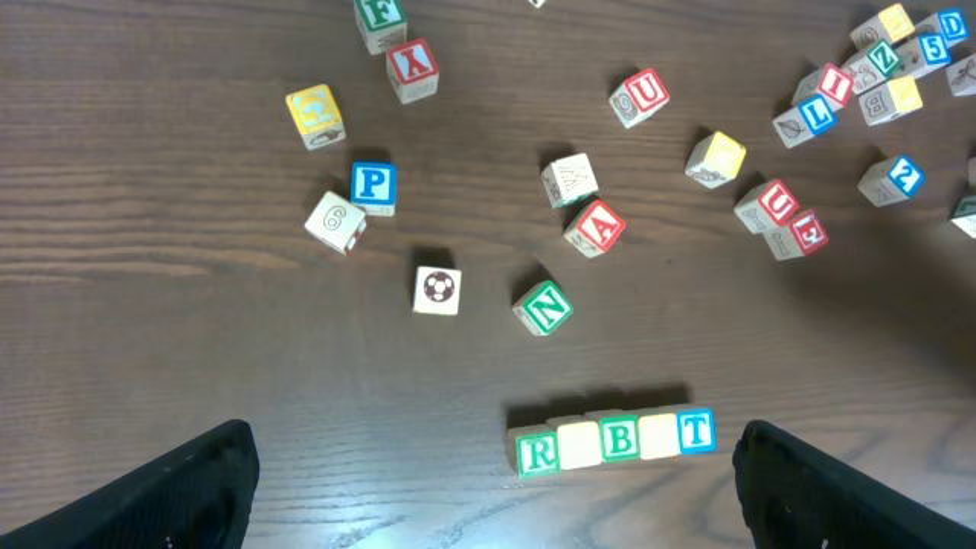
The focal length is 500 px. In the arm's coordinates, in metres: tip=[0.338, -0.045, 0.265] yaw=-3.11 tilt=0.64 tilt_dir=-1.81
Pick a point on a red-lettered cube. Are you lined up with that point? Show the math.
Red-lettered cube: at (595, 231)
Where the gripper would land if lowered vertically: (414, 379)
Error right in the picture ≈ 0.128 m
Error up in the picture ≈ 0.109 m
Picture right, in the arm's axes = (cos(yaw), sin(yaw)) = (cos(-3.11), sin(-3.11)) = (-1.000, -0.032)
Picture up, in the arm's axes = (-sin(yaw), cos(yaw)) = (0.032, -1.000)
Move = error right · picture right + error up · picture up = 0.128 · (-1.000, -0.032) + 0.109 · (0.032, -1.000) = (-0.125, -0.113) m
Goal = tip + move = (0.338, -0.045) + (-0.125, -0.113) = (0.213, -0.158) m
Length of the move = √((-0.125)² + (-0.113)²) = 0.169 m
Lined up (within 0.02 m)? 0.169 ≥ 0.02, so no
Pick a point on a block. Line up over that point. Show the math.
Block: at (313, 107)
Where the gripper would land if lowered vertically: (414, 379)
Error right in the picture ≈ -0.076 m
Error up in the picture ≈ 0.184 m
Picture right, in the arm's axes = (cos(yaw), sin(yaw)) = (cos(-3.11), sin(-3.11)) = (-1.000, -0.032)
Picture up, in the arm's axes = (-sin(yaw), cos(yaw)) = (0.032, -1.000)
Move = error right · picture right + error up · picture up = -0.076 · (-1.000, -0.032) + 0.184 · (0.032, -1.000) = (0.082, -0.182) m
Goal = tip + move = (0.338, -0.045) + (0.082, -0.182) = (0.420, -0.227) m
Length of the move = √(0.082² + (-0.182)²) = 0.200 m
Lined up before moving (within 0.02 m)? 0.200 ≥ 0.02, so no
